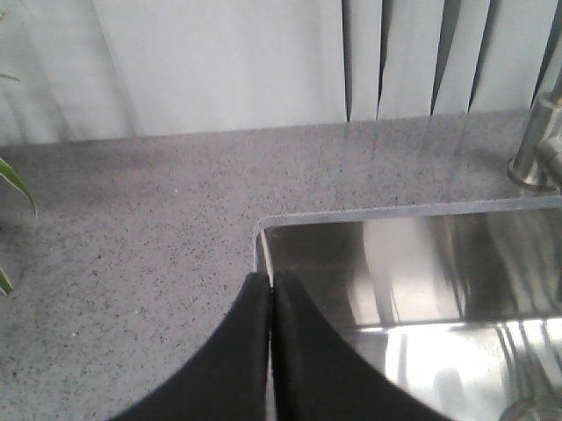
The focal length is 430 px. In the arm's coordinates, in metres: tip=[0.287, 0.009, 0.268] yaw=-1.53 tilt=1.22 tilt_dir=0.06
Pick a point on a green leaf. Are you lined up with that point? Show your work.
Green leaf: at (16, 183)
Going straight down, the gripper lands: below the image
Error right in the image: about -0.221 m
Error up in the image: about 0.217 m
Image right, in the arm's axes = (cos(yaw), sin(yaw)) = (cos(-1.53), sin(-1.53)) = (0.041, -0.999)
Image up, in the arm's axes = (-sin(yaw), cos(yaw)) = (0.999, 0.041)
Move = error right * image right + error up * image up = -0.221 * (0.041, -0.999) + 0.217 * (0.999, 0.041) = (0.208, 0.230) m
New position = tip + move = (0.287, 0.009) + (0.208, 0.230) = (0.495, 0.239) m
Length of the move = sqrt(0.208^2 + 0.230^2) = 0.310 m
Lined up (within 0.02 m)? 0.310 >= 0.02, so no
